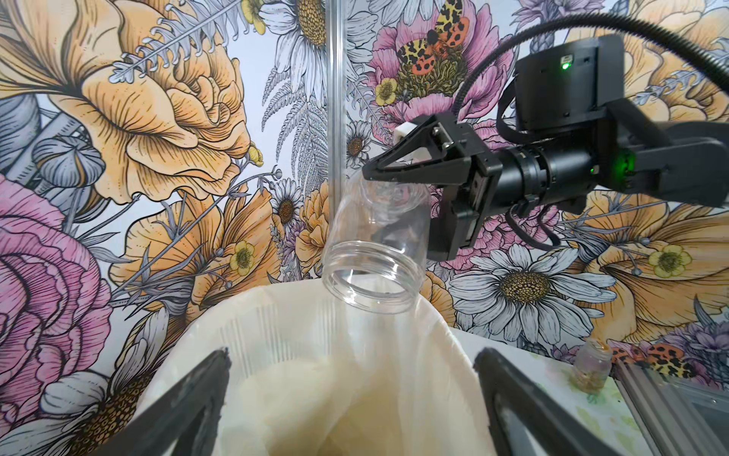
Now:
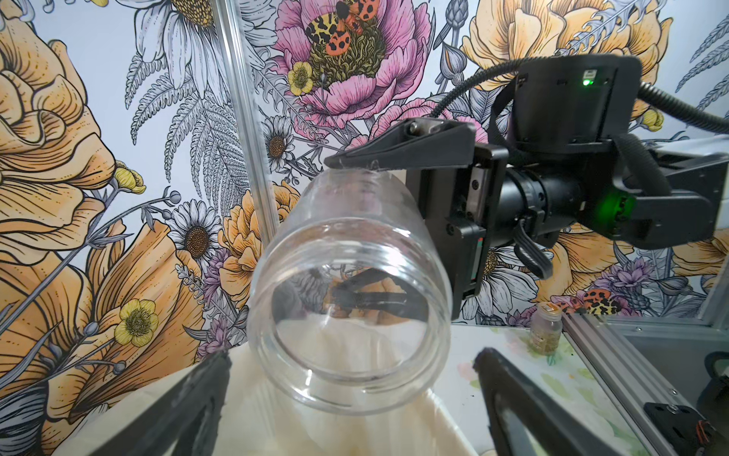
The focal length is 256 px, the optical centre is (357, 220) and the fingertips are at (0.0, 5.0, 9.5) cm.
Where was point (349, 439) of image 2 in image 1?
[382, 368]
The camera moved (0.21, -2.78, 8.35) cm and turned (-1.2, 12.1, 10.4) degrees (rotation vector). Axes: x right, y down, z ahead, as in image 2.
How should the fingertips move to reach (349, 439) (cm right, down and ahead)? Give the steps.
In image 1: (382, 368)
Lens distortion: small
Without the rotation = (382, 368) rotated by (1.2, -12.1, -10.4) degrees = (353, 358)
Parallax in y = 358 − 439 = -81 px
Pixels from centre = 358 − 220 = 138 px
Depth = (focal length × move down − pixels from centre × move ahead) / parallax = (256 × (-2.78) − 138 × 8.35) / (-81) = (-711.68 − 1152.3) / (-81) = -1863.98 / (-81) = 23.0 cm
Right of the camera ≈ -0.7 cm
Down from the camera ≈ 18.4 cm
Offset = (right, down, depth) − fingertips = (-0.7, 18.4, 23.0) − (0.0, 5.0, 9.5) = (-0.7, 13.4, 13.5) cm
Would the fingertips close on that exact spot? no
